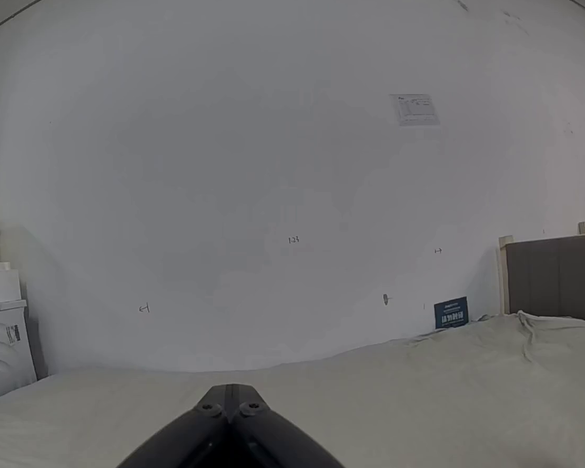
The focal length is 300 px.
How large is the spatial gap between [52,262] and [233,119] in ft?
3.54

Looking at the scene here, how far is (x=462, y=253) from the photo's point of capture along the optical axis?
3.988ft

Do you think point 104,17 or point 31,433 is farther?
point 104,17

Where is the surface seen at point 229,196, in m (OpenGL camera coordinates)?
(-0.248, 0.153, -1.169)

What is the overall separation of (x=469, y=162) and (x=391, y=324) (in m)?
0.83

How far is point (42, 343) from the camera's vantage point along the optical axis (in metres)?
1.03

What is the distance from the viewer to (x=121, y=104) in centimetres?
118.3

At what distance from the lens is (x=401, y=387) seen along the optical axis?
0.69 metres

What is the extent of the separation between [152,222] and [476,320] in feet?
4.73

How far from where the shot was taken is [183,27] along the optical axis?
1249 mm

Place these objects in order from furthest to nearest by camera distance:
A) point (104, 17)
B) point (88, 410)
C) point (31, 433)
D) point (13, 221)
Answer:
point (104, 17) → point (13, 221) → point (88, 410) → point (31, 433)

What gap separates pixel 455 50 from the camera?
1337mm

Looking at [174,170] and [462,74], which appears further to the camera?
[462,74]

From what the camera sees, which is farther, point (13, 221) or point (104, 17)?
point (104, 17)

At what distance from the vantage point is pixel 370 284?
3.836 ft

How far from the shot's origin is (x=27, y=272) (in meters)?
1.06

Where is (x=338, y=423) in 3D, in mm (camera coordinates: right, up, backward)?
(117, -406, -567)

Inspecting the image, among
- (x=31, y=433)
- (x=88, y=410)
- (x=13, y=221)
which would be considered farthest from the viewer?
(x=13, y=221)

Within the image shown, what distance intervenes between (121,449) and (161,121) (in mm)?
1246

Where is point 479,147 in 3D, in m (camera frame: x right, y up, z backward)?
(0.938, 0.430, -1.281)

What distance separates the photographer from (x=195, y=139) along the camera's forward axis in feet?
3.89

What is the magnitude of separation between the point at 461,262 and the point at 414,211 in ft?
1.04

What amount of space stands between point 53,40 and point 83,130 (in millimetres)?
881
